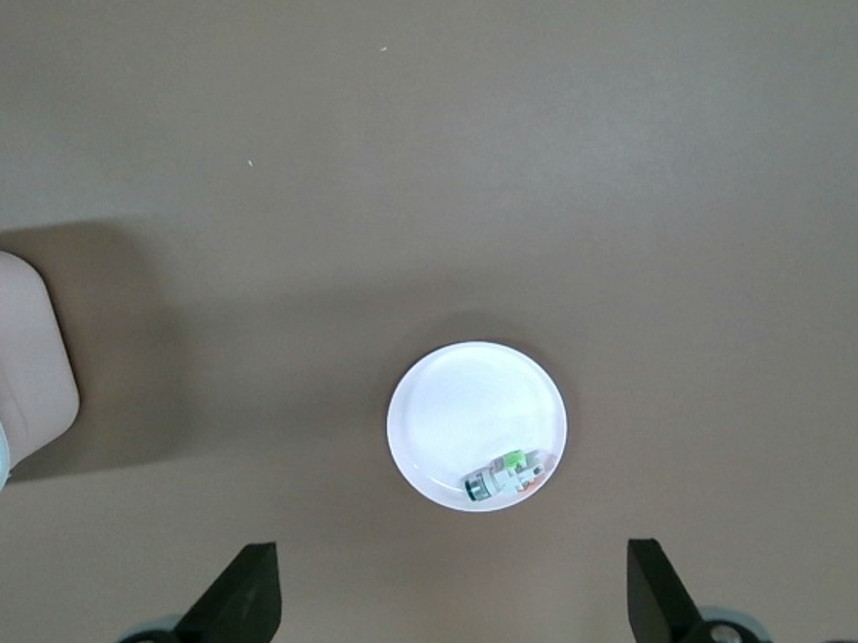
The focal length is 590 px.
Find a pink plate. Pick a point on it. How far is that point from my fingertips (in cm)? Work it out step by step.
Where the fingertips would meet: pixel (453, 551), depth: about 16.4 cm
Pink plate: pixel (476, 424), depth: about 62.1 cm
Ahead = object depth - fingertip depth = 62.1 - 16.4 = 45.7 cm
Right of the fingertips: about -0.6 cm
Down from the fingertips: about 3.3 cm
Straight-line distance = sqrt(ahead^2 + right^2 + down^2) = sqrt(45.7^2 + (-0.6)^2 + 3.3^2) = 45.8 cm
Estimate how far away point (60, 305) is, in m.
0.60
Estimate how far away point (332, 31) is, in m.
0.55
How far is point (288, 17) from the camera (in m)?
0.55
